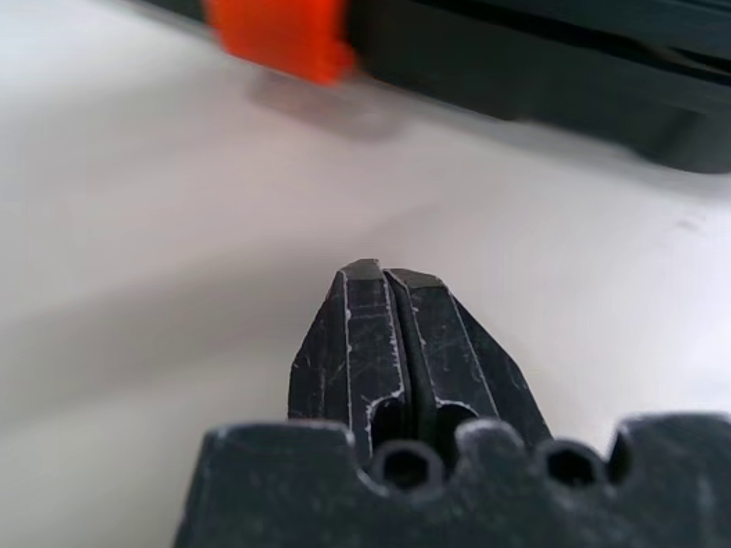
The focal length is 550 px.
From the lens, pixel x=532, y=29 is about 4.3 in away.
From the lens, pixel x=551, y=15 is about 4.2 in away.
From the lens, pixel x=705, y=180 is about 5.4 in away.
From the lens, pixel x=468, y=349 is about 2.8 in away.
